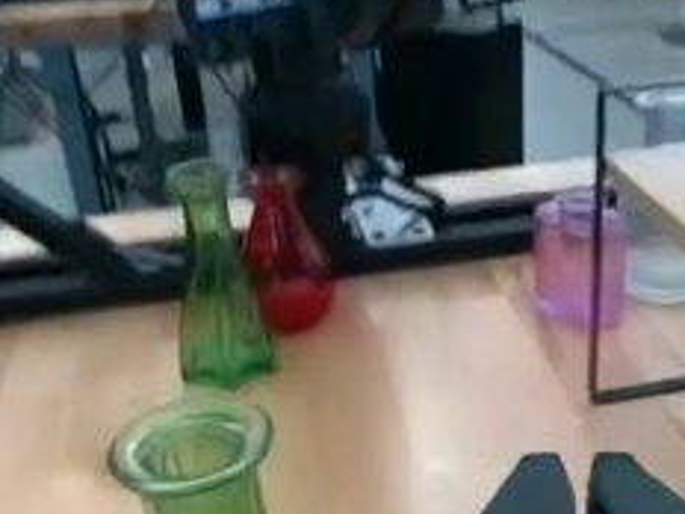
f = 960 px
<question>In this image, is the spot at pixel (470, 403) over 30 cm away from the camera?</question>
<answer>Yes.</answer>
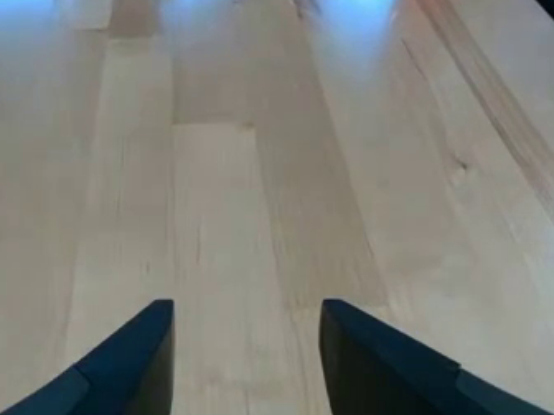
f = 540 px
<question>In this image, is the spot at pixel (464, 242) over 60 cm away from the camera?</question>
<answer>No.</answer>
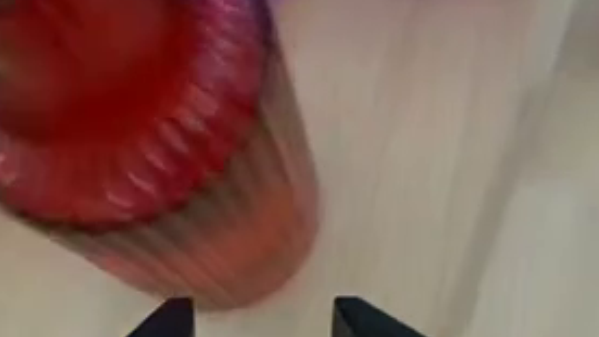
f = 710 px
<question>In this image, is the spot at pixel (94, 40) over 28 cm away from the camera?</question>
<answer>No.</answer>
